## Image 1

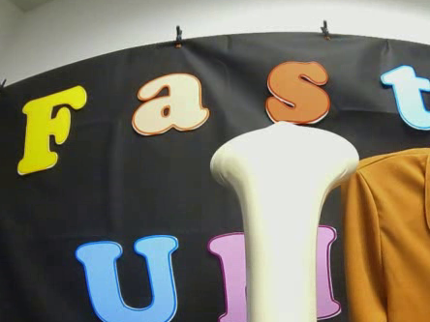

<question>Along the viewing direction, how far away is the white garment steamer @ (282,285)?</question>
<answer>11.2 centimetres</answer>
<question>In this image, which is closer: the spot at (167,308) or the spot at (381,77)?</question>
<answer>the spot at (167,308)</answer>
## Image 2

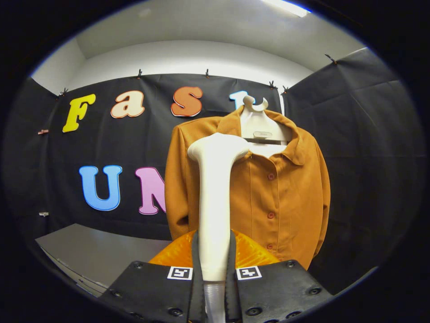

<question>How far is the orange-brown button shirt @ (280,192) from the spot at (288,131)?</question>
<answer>18.8 centimetres</answer>
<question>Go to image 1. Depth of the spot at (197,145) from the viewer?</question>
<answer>94.9 centimetres</answer>
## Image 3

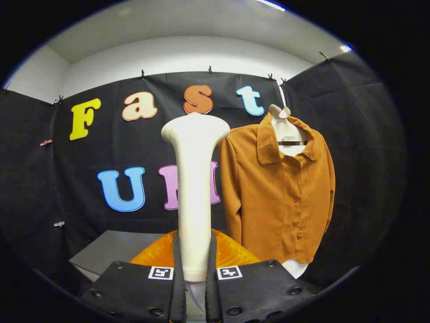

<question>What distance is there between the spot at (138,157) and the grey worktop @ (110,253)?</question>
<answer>63.8 centimetres</answer>
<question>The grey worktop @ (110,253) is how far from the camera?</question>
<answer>29.0 centimetres</answer>
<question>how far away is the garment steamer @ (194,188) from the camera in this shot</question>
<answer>12.3 centimetres</answer>
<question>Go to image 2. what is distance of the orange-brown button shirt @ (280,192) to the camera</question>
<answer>31.0 centimetres</answer>
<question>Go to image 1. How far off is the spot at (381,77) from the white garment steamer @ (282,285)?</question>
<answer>112.2 centimetres</answer>
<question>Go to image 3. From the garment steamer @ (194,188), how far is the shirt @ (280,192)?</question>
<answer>34.5 centimetres</answer>
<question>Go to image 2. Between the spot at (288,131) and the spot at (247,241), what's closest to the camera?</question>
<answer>the spot at (247,241)</answer>
